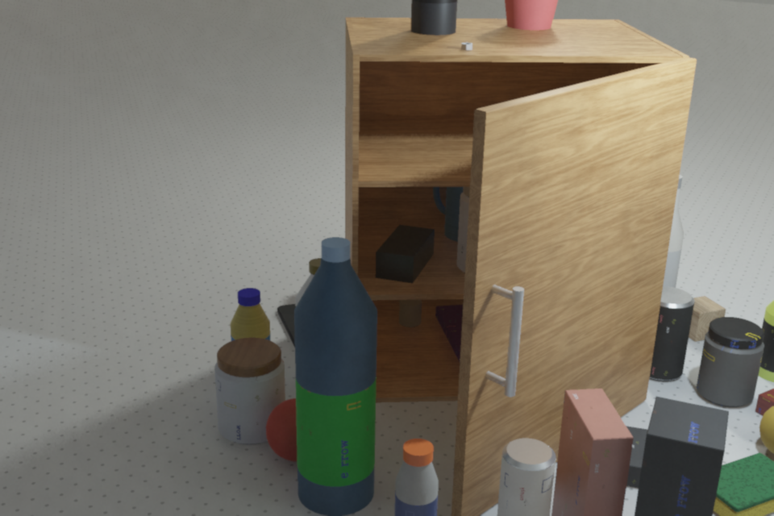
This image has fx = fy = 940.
Does point column 617, row 2 fall at a range of less than 1000 centimetres from the camera? Answer yes or no.
=> Yes
How long would a straight line from the can @ column 672, row 334 to the jar @ column 730, row 362 be, in centimeters?
=> About 8.9 centimetres
Which one is closer up, the bottle @ column 335, row 386 or the jar @ column 730, row 362?
=> The bottle
Could you tell me how far apart the bottle @ column 335, row 386 and point column 451, row 5 really are, in centimeters?
=> About 53.1 centimetres
Is the can @ column 672, row 334 at less than 200 centimetres from the camera? Answer yes or no.
=> Yes
Estimate the distance between the camera and point column 457, row 303. (Unit: centimeters)
=> About 152.2 centimetres
Does point column 706, row 510 appear closer to the camera than point column 451, row 5 in this picture? Answer yes or no.
=> Yes
In this picture, how far from the camera is point column 539, row 372, in centimeters?
=> About 104.9 centimetres
